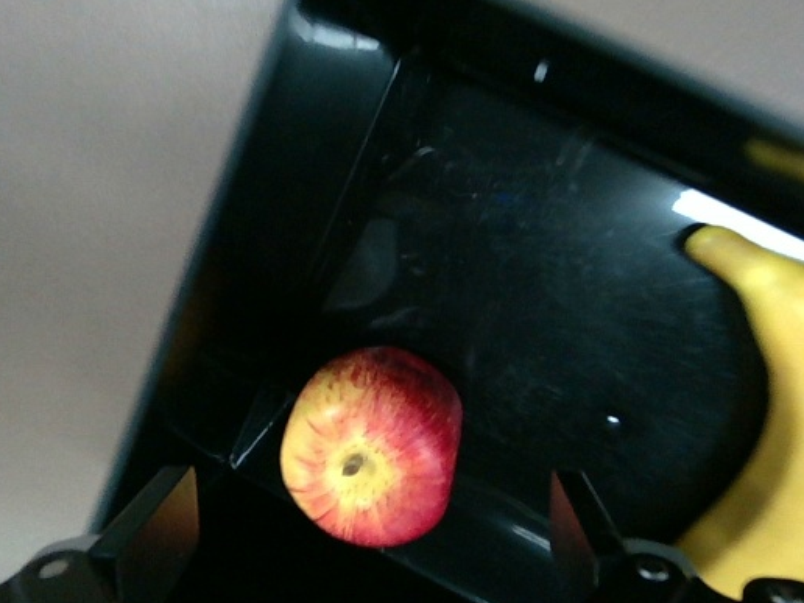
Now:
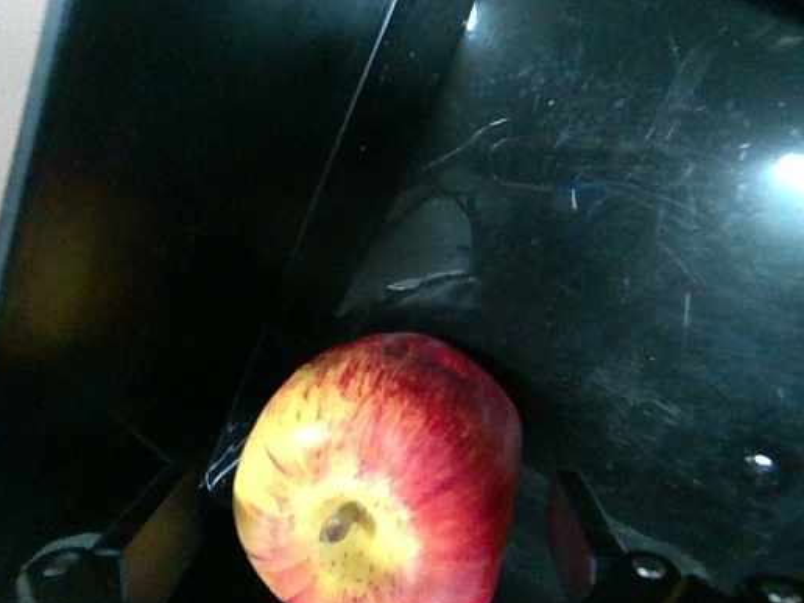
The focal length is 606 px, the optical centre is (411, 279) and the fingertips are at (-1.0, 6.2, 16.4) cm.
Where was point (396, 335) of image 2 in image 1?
[378, 348]
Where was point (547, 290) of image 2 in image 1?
[475, 316]
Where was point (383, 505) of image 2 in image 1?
[381, 450]
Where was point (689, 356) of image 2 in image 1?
[565, 355]
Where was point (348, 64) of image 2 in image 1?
[353, 144]
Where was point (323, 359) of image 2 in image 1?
[335, 364]
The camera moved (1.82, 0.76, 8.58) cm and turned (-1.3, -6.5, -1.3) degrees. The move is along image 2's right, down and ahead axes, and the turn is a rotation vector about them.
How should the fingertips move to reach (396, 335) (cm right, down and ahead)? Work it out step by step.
In image 1: (378, 348)
Lens distortion: small
With the camera's turn undone = (378, 348) rotated by (1.3, 6.5, 1.3) degrees = (445, 334)
Shift in x = 445 - 396 = 49 px
Pixels from centre = 445 - 411 = 34 px
Depth = (focal length * move right - pixels from centre * move ahead) / shift = (606 * 1.82 - 34 * 8.58) / 49 = (1102.92 - 291.72) / 49 = 811.2 / 49 = 16.6 cm
Right of the camera = (x - centre x) * depth / focal length = (396 - 411) * 16.6 / 606 = -0.4 cm
Down from the camera = (y - centre y) * depth / focal length = (335 - 279) * 16.6 / 606 = 1.5 cm
From the fingertips = (right, down, depth) - fingertips = (-0.4, 1.5, 16.6) - (-1.0, 6.2, 16.4) = (0.6, -4.7, 0.2) cm
Would closing now pinch that exact spot? no
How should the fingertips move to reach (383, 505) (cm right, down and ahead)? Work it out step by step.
In image 1: (381, 450)
Lens distortion: small
With the camera's turn undone = (381, 450) rotated by (1.3, 6.5, 1.3) degrees = (446, 435)
Shift in y = 435 - 505 = -70 px
Pixels from centre = 435 - 279 = 156 px
Depth = (focal length * move down - pixels from centre * move ahead) / shift = (606 * 0.76 - 156 * 8.58) / (-70) = (460.56 - 1338.48) / (-70) = -877.92 / (-70) = 12.5 cm
Right of the camera = (x - centre x) * depth / focal length = (383 - 411) * 12.5 / 606 = -0.6 cm
Down from the camera = (y - centre y) * depth / focal length = (505 - 279) * 12.5 / 606 = 4.7 cm
From the fingertips = (right, down, depth) - fingertips = (-0.6, 4.7, 12.5) - (-1.0, 6.2, 16.4) = (0.4, -1.5, -3.9) cm
Would closing now pinch that exact spot? no
